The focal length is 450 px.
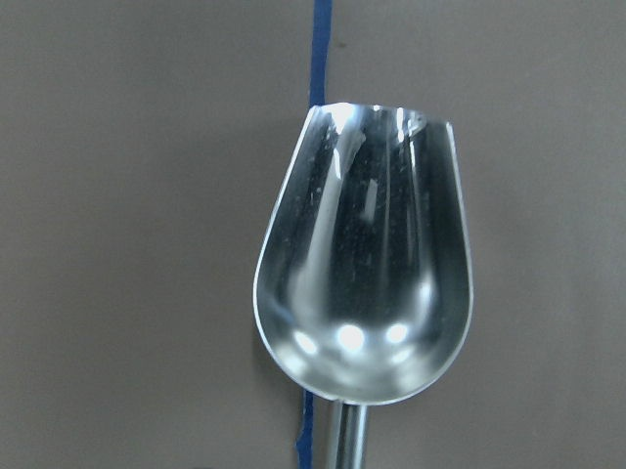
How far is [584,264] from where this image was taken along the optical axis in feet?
0.794

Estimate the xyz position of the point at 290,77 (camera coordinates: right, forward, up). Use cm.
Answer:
(-1.3, 25.0, 8.6)

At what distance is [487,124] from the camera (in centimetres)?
24.5

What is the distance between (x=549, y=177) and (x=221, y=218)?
0.179 metres

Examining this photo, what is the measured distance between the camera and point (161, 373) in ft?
0.829

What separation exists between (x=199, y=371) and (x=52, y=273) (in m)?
0.101

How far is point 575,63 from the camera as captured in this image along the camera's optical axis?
0.797 ft

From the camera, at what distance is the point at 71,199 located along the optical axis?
255 millimetres

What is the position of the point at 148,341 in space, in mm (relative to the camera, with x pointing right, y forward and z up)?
(-93, 253, -61)

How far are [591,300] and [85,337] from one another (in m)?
0.279

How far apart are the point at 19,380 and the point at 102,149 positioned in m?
0.140

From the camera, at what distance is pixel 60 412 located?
256 mm

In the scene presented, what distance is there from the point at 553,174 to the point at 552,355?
9.7 centimetres

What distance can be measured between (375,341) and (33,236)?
199 mm

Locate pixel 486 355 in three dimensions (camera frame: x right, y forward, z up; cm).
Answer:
(9.3, 24.4, -6.6)

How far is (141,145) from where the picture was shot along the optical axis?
25.4 cm

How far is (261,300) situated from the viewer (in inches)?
9.38

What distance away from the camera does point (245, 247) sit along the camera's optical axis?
251 millimetres
